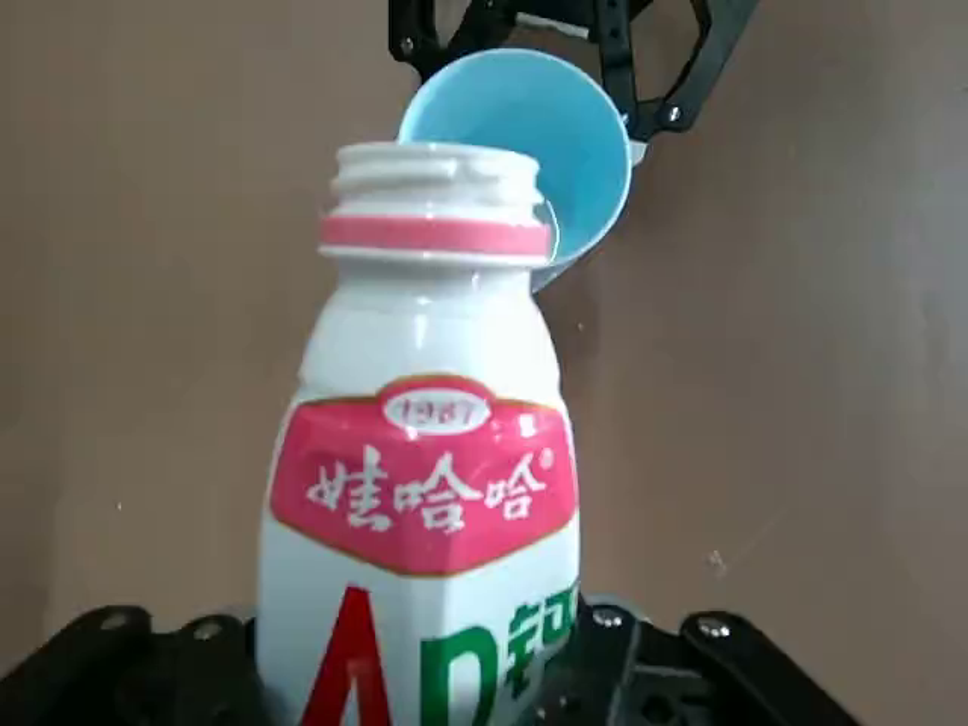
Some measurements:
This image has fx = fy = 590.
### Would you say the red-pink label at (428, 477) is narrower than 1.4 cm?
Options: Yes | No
No

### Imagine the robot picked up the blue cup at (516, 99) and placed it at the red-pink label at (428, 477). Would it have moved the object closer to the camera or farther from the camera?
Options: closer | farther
closer

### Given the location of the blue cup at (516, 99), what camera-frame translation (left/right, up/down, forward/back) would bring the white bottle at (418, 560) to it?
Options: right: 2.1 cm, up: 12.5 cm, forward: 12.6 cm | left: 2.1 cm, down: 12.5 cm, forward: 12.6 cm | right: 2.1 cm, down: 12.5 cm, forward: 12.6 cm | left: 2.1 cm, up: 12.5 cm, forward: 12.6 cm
right: 2.1 cm, up: 12.5 cm, forward: 12.6 cm

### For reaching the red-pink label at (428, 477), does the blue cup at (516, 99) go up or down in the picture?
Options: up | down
down

